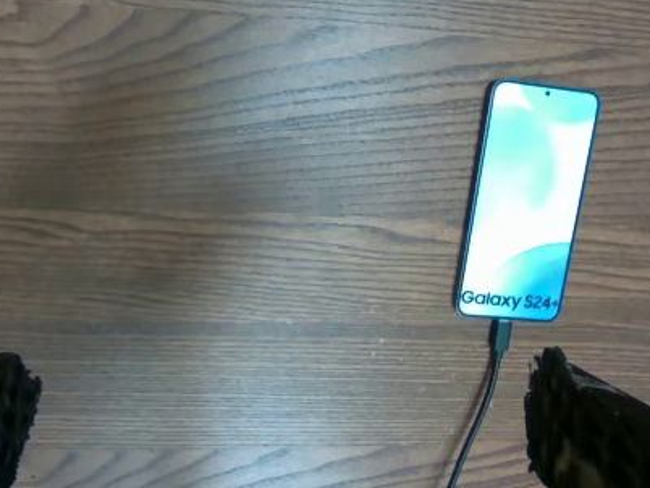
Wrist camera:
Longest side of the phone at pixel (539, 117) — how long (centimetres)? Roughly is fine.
15 centimeters
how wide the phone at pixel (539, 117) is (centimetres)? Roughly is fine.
7 centimeters
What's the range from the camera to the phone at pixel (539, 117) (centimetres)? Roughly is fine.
34 centimeters
